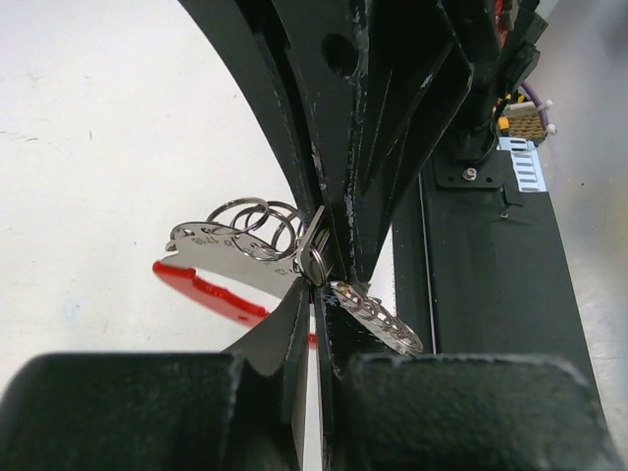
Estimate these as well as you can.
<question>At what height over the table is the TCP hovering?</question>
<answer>204 millimeters</answer>
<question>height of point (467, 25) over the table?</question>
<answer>275 millimeters</answer>
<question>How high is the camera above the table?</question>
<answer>347 millimeters</answer>
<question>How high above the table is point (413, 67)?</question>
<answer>268 millimeters</answer>
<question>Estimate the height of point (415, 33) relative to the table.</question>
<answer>275 millimeters</answer>
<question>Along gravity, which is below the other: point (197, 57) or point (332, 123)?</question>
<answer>point (197, 57)</answer>
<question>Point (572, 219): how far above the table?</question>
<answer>0 millimeters</answer>
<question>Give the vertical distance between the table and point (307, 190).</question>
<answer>248 millimeters</answer>
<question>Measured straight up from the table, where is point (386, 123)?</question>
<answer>258 millimeters</answer>
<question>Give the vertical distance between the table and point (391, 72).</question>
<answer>267 millimeters</answer>
